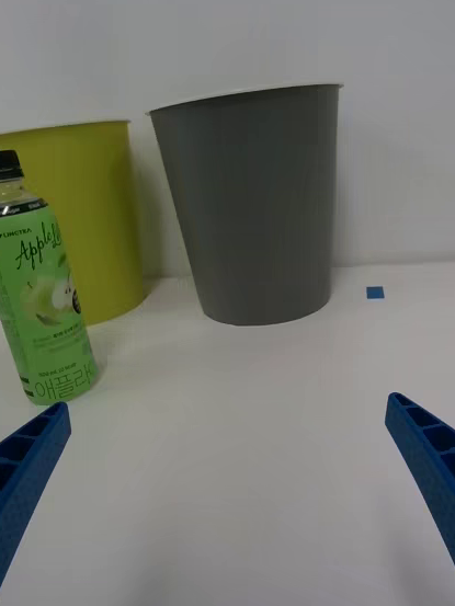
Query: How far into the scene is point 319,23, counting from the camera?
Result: 491 mm.
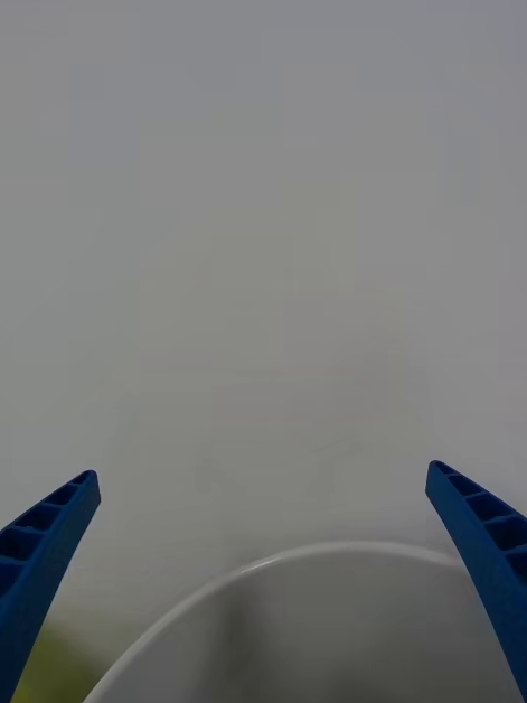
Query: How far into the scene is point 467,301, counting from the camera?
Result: 190 mm.
